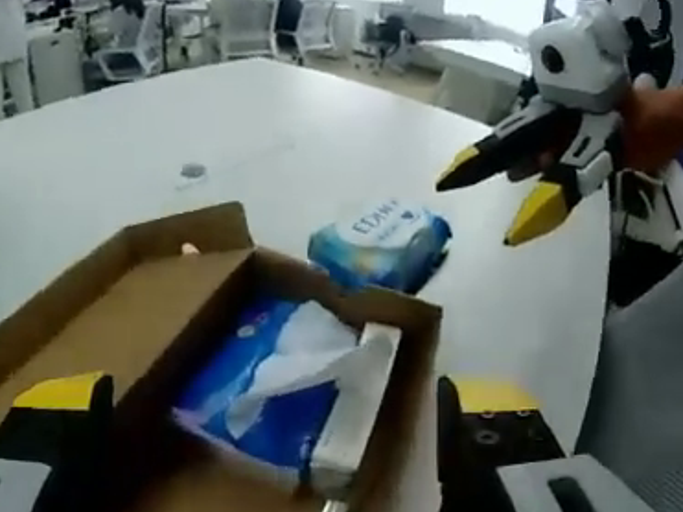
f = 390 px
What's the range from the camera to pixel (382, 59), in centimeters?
Approximately 435.4 cm.
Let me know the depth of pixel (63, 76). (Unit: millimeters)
Approximately 2183 mm.
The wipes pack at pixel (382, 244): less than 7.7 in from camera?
No.
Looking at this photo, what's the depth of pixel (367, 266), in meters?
Approximately 0.365 m.
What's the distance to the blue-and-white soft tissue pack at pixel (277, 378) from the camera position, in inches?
Approximately 9.1 in.
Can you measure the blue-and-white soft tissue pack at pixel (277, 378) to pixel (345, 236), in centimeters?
Approximately 17.8 cm.
